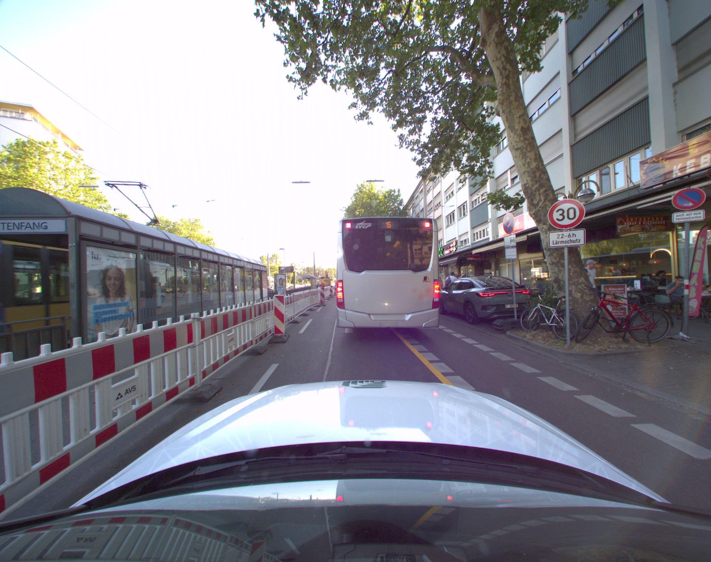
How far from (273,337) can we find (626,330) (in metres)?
7.88

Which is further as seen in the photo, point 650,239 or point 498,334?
point 650,239

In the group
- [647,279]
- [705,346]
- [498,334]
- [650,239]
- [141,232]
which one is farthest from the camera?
[650,239]

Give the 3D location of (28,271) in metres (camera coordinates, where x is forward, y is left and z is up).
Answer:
(6.52, 8.13, 0.20)

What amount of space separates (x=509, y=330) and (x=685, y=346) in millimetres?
3038

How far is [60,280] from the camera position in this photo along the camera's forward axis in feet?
21.0

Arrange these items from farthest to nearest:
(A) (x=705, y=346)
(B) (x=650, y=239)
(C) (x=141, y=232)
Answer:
(B) (x=650, y=239)
(C) (x=141, y=232)
(A) (x=705, y=346)

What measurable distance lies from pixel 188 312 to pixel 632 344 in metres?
7.88

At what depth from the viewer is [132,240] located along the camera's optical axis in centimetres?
578

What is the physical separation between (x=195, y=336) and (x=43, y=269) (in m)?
6.29

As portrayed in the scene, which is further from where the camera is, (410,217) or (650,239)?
(650,239)

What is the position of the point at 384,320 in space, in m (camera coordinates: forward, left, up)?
(6.36, -0.58, -0.98)

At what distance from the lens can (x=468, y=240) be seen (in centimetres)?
2463

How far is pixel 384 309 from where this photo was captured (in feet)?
21.0

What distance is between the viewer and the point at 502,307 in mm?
8231

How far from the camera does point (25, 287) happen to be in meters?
5.52

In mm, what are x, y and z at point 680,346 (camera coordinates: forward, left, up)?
(4930, -5938, -1226)

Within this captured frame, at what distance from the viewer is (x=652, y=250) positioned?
1306cm

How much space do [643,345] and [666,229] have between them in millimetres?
6050

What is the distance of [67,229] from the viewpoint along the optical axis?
4586 millimetres

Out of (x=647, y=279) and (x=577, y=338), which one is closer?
(x=577, y=338)

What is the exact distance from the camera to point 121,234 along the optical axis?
552 cm

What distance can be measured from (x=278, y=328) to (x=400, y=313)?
328 centimetres
